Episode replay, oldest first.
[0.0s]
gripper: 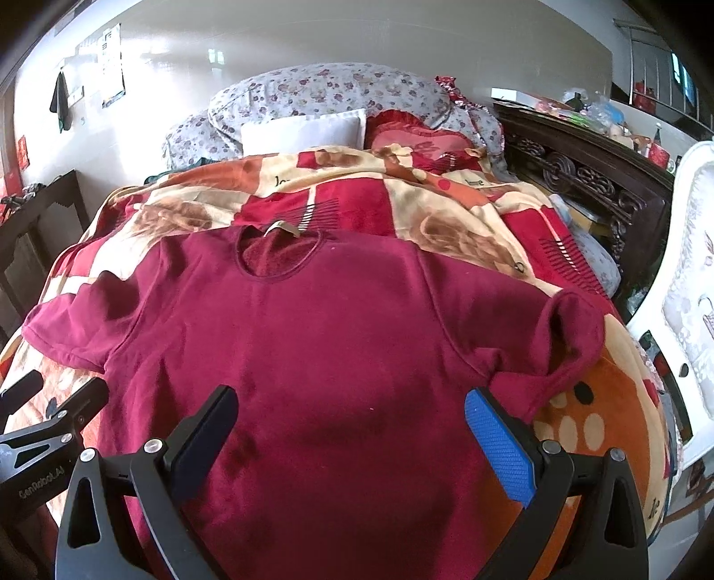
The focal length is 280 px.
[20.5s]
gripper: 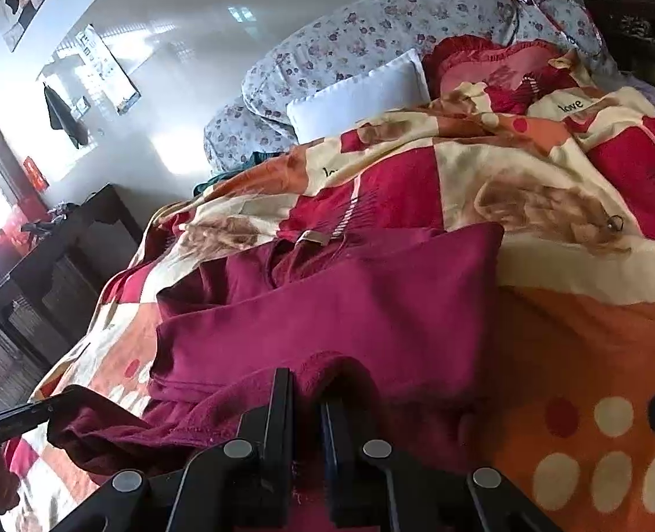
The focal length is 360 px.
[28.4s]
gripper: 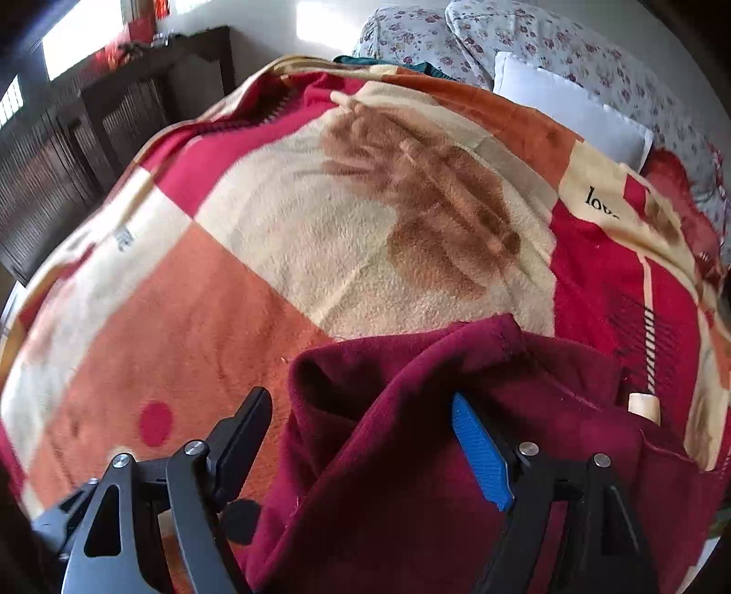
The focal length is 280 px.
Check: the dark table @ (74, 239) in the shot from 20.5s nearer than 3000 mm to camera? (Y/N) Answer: Y
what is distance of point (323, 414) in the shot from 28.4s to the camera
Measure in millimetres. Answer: Estimated at 106 mm.
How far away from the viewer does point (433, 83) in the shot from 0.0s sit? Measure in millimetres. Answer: Its depth is about 727 mm.
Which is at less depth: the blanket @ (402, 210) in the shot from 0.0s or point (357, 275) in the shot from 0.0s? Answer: Closer: point (357, 275) in the shot from 0.0s
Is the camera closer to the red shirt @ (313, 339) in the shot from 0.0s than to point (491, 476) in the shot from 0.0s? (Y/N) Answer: N
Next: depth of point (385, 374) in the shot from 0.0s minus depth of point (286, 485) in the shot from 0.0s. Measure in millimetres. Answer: Roughly 51 mm.
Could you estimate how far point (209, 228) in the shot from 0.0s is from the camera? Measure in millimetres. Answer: I'd estimate 375 mm.
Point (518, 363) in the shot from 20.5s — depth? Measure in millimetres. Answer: Approximately 225 mm.
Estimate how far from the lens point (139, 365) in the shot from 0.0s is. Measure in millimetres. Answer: That's 205 mm.
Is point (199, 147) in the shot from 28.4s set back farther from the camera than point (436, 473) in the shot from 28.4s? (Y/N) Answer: Y
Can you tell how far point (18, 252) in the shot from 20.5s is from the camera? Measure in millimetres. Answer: 1669 mm, roughly.
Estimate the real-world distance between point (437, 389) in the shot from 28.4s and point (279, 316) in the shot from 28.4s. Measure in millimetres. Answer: It comes to 91 mm.
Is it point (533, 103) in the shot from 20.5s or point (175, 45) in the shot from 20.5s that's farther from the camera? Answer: That's point (175, 45) in the shot from 20.5s.
